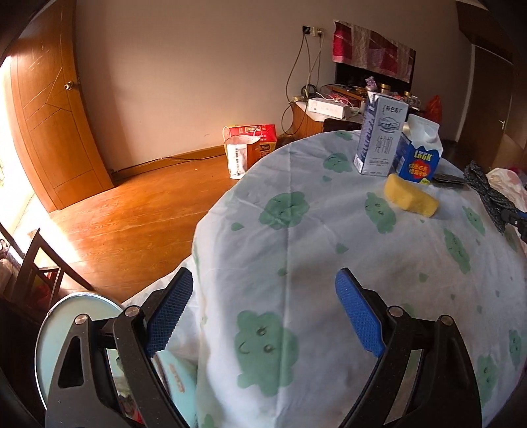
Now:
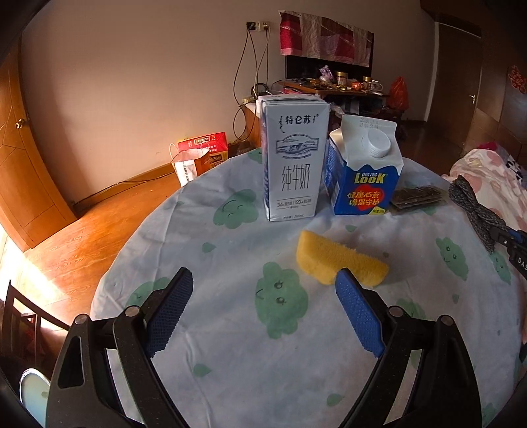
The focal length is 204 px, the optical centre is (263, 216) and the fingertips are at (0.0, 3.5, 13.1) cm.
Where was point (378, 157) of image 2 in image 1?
[429, 142]
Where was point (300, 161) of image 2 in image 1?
[388, 135]
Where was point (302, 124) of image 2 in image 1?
[393, 112]
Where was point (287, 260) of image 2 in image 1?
[378, 193]
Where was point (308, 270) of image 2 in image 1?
[393, 199]
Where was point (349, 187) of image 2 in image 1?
[411, 159]
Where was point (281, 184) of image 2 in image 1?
[375, 147]
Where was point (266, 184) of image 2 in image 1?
[367, 145]
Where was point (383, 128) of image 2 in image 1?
[431, 126]
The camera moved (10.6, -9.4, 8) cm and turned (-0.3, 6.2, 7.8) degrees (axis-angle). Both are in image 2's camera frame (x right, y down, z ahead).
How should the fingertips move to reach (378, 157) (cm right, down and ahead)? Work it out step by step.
Match in image 1: (429, 142)
Lens distortion: too large to triangulate
Estimated depth ≈ 17.7 cm
Right of the camera ≈ 11.7 cm
Down from the camera ≈ -6.0 cm
Offset = (right, down, depth) - fingertips = (11.7, -6.0, 17.7) - (0.0, 3.5, 13.1) = (11.7, -9.5, 4.6) cm
Would closing now pinch that exact spot? no
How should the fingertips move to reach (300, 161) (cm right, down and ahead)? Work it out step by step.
Match in image 1: (388, 135)
Lens distortion: too large to triangulate
Estimated depth ≈ 17.9 cm
Right of the camera ≈ 3.3 cm
Down from the camera ≈ -5.0 cm
Offset = (right, down, depth) - fingertips = (3.3, -5.0, 17.9) - (0.0, 3.5, 13.1) = (3.3, -8.5, 4.8) cm
Would closing now pinch that exact spot? no
